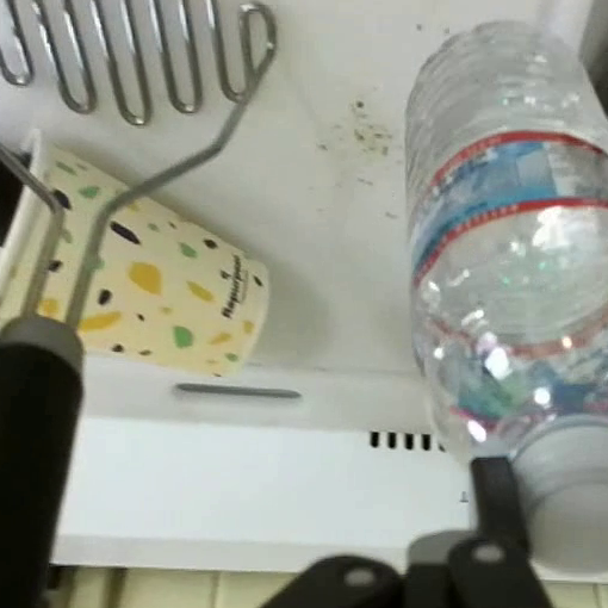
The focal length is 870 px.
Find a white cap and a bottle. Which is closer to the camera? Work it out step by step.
White cap: at (583, 467), depth ~ 16.0 cm
Bottle: at (540, 273), depth ~ 19.0 cm
Depths: 16.0 < 19.0
Answer: white cap
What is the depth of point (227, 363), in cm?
39.7
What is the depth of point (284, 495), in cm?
53.3
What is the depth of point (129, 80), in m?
0.364
